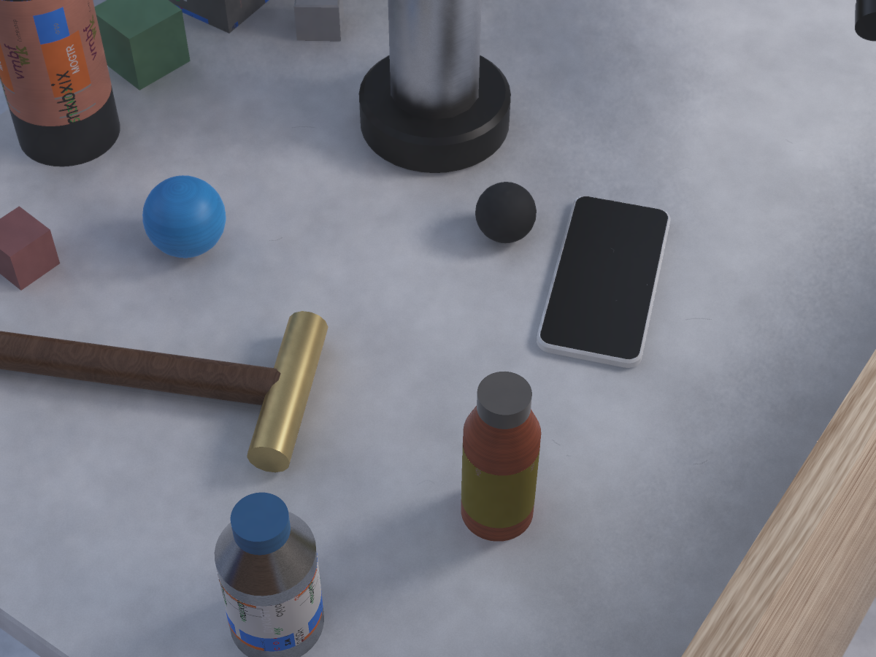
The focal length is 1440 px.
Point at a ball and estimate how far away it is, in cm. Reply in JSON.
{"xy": [506, 212], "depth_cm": 98.9}
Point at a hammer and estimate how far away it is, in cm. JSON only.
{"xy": [194, 377], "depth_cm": 91.3}
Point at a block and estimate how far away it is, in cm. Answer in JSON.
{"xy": [142, 39], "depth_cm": 109.6}
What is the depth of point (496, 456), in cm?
79.9
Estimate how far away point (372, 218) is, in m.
1.04
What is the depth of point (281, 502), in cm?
75.0
